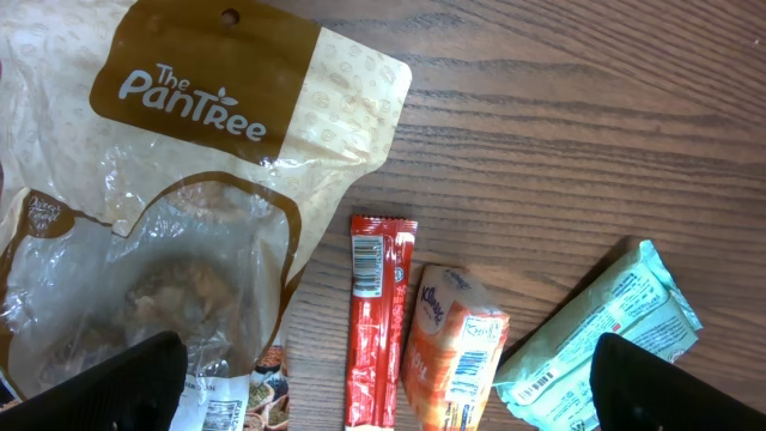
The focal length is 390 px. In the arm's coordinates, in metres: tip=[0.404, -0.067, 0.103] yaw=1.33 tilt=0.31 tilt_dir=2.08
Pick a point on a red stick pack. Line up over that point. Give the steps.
Red stick pack: pixel (381, 235)
Where the gripper would land: (332, 231)
Offset right in the picture: about 0.024 m
Offset up in the picture: about 0.000 m
Picture right, in the arm's axes = (cos(yaw), sin(yaw)) = (cos(1.33), sin(1.33)) = (0.238, 0.971)
Picture up, in the arm's axes = (-sin(yaw), cos(yaw)) = (-0.971, 0.238)
Move = offset right * picture right + offset up * picture up = 0.024 * (0.238, 0.971) + 0.000 * (-0.971, 0.238) = (0.006, 0.023) m
New position = tip + move = (0.404, -0.067) + (0.006, 0.023) = (0.410, -0.044) m
Distance to move = sqrt(0.006^2 + 0.023^2) = 0.024 m
Already lined up (within 0.02 m)? 0.024 >= 0.02, so no
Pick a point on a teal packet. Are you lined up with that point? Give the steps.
Teal packet: pixel (631, 304)
Where the gripper would land: (332, 231)
Offset right in the picture: about 0.169 m
Offset up in the picture: about -0.046 m
Picture right, in the arm's axes = (cos(yaw), sin(yaw)) = (cos(1.33), sin(1.33)) = (0.238, 0.971)
Picture up, in the arm's axes = (-sin(yaw), cos(yaw)) = (-0.971, 0.238)
Move = offset right * picture right + offset up * picture up = 0.169 * (0.238, 0.971) + (-0.046) * (-0.971, 0.238) = (0.085, 0.153) m
New position = tip + move = (0.404, -0.067) + (0.085, 0.153) = (0.489, 0.086) m
Distance to move = sqrt(0.085^2 + 0.153^2) = 0.175 m
Lined up (within 0.02 m)? 0.175 >= 0.02, so no
